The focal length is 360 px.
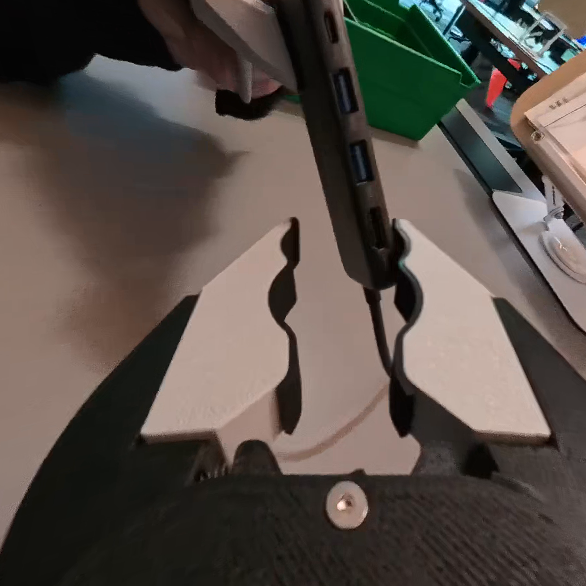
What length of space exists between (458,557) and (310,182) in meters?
0.309

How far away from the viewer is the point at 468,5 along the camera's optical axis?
5.358ft

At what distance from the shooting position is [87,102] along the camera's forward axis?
27.4cm

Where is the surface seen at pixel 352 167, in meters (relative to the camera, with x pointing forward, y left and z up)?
(0.113, -0.020, 0.042)

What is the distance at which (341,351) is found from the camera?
0.799ft

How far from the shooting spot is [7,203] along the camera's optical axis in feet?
0.711

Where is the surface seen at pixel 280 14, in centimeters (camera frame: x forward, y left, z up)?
(12.2, 0.4, 10.2)

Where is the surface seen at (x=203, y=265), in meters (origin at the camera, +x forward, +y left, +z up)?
(0.240, 0.054, 0.020)

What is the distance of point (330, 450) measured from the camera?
20.9 cm

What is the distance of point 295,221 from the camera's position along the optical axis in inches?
5.23

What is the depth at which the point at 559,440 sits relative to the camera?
58 mm

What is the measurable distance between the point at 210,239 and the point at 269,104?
103mm

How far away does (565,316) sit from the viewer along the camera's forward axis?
1.222 feet

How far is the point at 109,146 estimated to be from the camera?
0.856 ft
